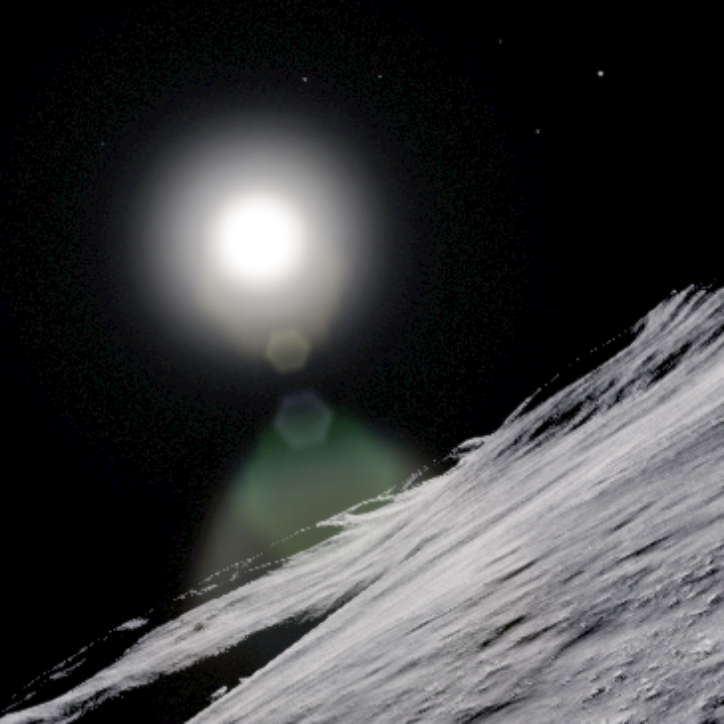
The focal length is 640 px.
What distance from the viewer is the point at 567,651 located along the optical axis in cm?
727

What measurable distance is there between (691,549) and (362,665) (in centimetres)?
695

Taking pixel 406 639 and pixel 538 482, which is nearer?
pixel 406 639

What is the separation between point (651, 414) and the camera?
6637 cm

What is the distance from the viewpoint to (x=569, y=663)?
6908 mm

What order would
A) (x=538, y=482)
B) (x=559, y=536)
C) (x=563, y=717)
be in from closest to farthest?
(x=563, y=717) < (x=559, y=536) < (x=538, y=482)

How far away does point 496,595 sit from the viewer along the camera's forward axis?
470 inches

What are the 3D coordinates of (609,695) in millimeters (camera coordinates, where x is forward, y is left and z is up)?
(5733, -2118, -2928)

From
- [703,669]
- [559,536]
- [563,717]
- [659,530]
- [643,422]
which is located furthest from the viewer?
[643,422]

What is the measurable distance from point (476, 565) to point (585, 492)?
4056mm

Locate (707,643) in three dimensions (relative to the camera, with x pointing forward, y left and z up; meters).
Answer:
(5.72, -2.90, -2.43)

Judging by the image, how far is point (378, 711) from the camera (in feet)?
29.4

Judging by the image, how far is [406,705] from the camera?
8.53 metres

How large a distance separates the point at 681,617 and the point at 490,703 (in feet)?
7.08

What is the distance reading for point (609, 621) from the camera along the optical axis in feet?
24.5

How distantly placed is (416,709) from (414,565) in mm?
57511

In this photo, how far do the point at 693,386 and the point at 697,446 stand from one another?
56.9 m

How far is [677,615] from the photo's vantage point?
6.63 m

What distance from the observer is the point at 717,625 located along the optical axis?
595cm

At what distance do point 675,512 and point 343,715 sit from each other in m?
6.09

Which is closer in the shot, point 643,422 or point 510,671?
point 510,671

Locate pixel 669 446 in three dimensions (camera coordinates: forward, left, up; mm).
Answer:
(17666, -7933, -2295)

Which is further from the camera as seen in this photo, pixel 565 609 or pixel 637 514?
pixel 637 514
